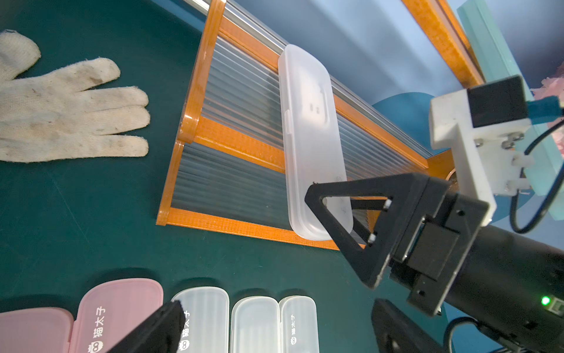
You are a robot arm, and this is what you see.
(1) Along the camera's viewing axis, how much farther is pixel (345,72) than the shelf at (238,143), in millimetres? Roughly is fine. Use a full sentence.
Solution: The camera's distance to pixel (345,72) is greater than its distance to the shelf at (238,143) by 284 millimeters.
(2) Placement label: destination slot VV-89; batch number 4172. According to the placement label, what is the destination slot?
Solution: The destination slot is VV-89.
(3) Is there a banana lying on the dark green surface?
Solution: No, there is no banana on the dark green surface.
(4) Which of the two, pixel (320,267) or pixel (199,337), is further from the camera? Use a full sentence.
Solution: Of pixel (320,267) and pixel (199,337), the one sitting further away is pixel (320,267).
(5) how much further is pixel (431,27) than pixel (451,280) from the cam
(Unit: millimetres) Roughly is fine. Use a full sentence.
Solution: In this image, pixel (431,27) is behind pixel (451,280) by roughly 28 millimeters.
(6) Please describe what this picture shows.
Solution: A black robotic gripper is positioned at a translucent white case in front of an orange-framed rack, with a pale glove and several pink and white cases on a dark green surface.
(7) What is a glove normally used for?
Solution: A glove is normally worn to cover and protect the hand.
